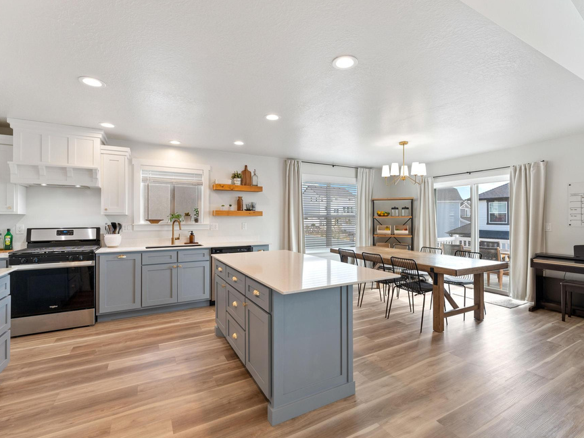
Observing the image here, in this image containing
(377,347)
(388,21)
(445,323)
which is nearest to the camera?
(388,21)

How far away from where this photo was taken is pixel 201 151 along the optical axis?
16.5 ft

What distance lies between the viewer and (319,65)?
7.31 ft

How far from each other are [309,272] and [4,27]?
2.50 meters

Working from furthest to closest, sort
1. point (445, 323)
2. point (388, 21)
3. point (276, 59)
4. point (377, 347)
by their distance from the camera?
1. point (445, 323)
2. point (377, 347)
3. point (276, 59)
4. point (388, 21)

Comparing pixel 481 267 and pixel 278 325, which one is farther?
pixel 481 267

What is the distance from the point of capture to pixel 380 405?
206 centimetres

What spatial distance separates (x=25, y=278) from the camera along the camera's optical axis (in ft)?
11.5

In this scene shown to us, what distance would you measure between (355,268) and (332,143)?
99.9 inches

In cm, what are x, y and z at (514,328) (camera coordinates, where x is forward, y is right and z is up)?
(338, 266, -131)

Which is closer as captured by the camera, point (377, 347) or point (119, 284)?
point (377, 347)

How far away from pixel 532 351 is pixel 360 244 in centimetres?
382

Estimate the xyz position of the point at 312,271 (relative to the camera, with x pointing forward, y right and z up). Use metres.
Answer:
(2.41, 0.18, -0.43)

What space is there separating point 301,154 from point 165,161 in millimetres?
2222

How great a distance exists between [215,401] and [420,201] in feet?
17.6

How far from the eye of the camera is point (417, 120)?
341cm

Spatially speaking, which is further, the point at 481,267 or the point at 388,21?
the point at 481,267

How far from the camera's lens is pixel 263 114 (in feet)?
10.9

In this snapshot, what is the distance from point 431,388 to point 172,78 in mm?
3216

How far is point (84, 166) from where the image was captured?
12.7 ft

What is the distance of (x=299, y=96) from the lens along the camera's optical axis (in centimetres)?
282

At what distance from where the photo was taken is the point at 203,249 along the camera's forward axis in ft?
14.6

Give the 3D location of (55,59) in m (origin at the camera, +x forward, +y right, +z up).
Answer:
(2.27, -1.70, 1.16)
